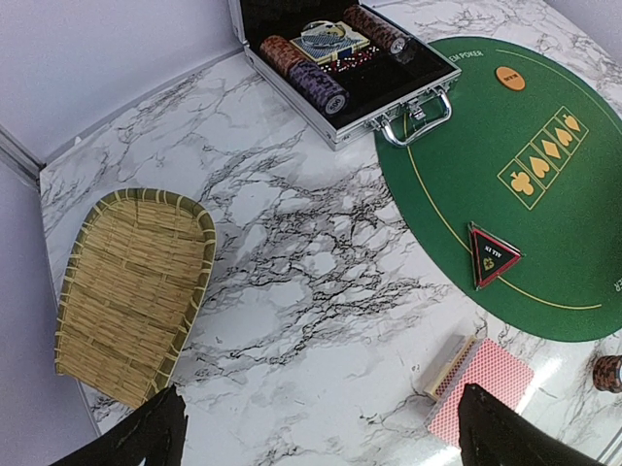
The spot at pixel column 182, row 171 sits 14 inches from the camera.
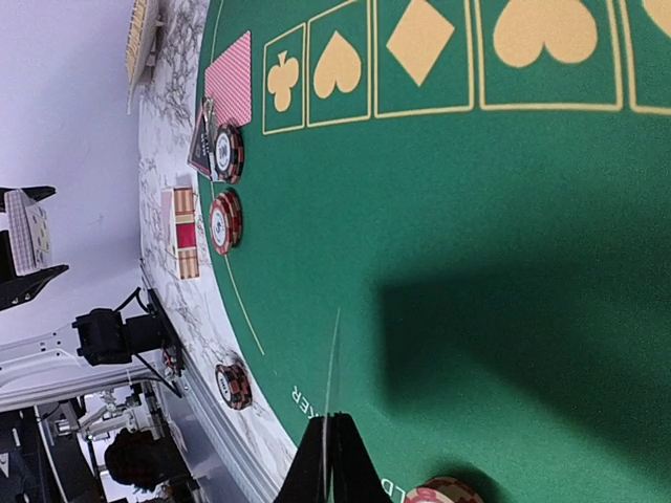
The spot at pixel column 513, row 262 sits 4 inches from the camera.
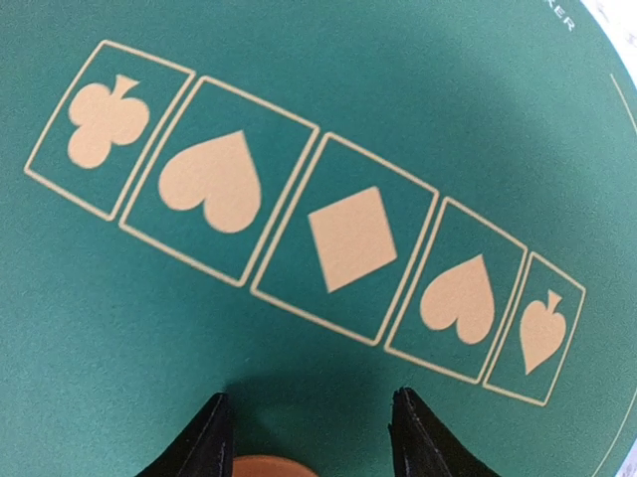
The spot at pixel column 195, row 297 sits 4 inches from the camera.
